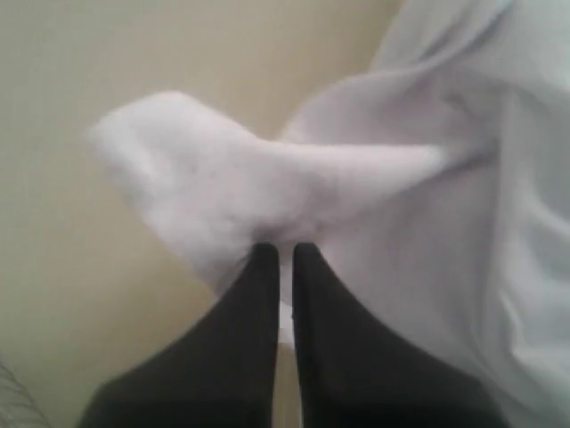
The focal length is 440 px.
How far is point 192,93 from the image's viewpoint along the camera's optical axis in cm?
19.1

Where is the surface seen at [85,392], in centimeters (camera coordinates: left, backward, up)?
(7.9, -17.7, -7.9)

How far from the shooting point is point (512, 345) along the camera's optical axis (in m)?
0.135

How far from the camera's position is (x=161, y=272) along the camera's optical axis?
0.180 m

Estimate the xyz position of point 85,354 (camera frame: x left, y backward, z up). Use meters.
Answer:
(0.081, -0.181, -0.065)

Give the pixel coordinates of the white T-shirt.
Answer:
(223, 178)

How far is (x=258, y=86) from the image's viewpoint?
0.605 feet

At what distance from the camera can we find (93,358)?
0.179m

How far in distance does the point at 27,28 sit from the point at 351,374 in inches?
9.28

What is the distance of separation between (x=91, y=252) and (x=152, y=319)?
41mm

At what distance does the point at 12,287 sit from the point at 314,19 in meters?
0.175

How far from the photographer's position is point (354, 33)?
17.7 centimetres

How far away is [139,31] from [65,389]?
157 mm

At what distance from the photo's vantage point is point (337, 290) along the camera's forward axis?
9.6 cm

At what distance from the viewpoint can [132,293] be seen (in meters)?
0.181
